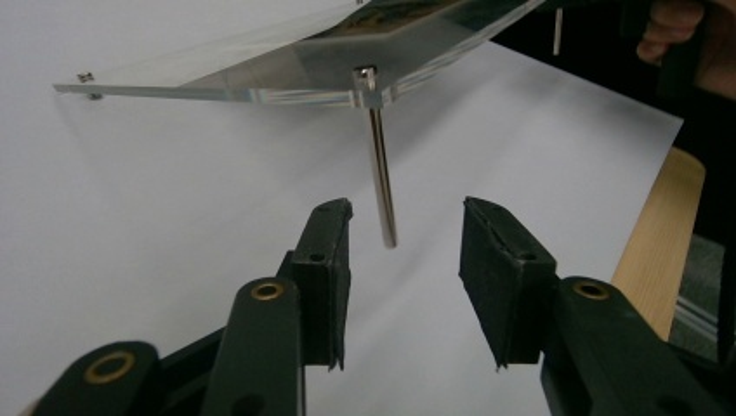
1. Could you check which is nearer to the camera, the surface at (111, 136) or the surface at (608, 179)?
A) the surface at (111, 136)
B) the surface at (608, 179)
A
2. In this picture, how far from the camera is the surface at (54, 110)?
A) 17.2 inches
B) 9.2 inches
B
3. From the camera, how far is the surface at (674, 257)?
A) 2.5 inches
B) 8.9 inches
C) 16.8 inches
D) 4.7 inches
B
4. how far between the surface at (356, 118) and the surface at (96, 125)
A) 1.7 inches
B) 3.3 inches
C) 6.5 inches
C
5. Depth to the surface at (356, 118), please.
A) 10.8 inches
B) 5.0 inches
A
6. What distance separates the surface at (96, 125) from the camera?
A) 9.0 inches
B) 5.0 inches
A
